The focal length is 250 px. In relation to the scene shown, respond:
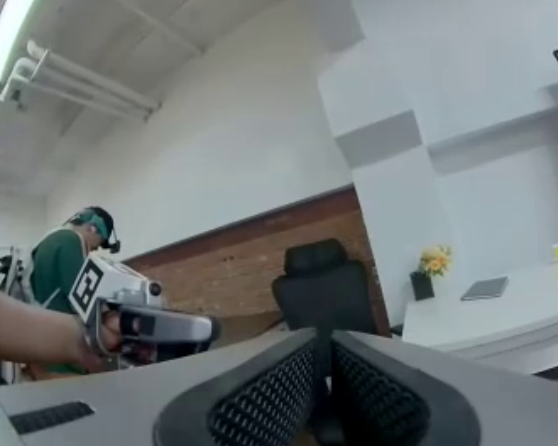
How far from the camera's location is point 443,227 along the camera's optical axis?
3.300ft

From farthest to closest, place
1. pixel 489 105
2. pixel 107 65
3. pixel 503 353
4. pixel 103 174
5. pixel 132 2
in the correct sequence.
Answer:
pixel 103 174 → pixel 107 65 → pixel 132 2 → pixel 489 105 → pixel 503 353

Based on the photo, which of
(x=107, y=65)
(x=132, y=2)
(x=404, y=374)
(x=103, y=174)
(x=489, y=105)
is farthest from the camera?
(x=103, y=174)

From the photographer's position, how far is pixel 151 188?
212.7cm

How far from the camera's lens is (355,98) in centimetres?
108.5

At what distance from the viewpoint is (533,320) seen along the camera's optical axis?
41.6 centimetres

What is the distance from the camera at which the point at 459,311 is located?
686 mm

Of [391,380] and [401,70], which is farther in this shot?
[401,70]

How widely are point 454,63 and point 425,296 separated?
1212 millimetres

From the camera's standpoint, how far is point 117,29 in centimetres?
160.0

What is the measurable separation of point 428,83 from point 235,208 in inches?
53.79

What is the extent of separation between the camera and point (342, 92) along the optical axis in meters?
1.122

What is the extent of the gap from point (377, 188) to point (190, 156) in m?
1.431

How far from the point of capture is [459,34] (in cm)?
96.6

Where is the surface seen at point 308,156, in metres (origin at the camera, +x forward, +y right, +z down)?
(1.427, 0.166, -0.388)

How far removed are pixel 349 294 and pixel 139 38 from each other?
2497 mm

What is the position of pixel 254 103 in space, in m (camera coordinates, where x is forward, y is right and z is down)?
(1.642, -0.186, -0.812)

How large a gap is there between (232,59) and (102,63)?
1257mm

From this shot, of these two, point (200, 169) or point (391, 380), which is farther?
point (200, 169)

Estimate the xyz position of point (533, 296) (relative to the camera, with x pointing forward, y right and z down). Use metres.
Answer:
(0.529, 0.759, 0.245)

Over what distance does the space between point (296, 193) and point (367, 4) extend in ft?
4.220

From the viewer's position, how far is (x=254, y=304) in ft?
5.682
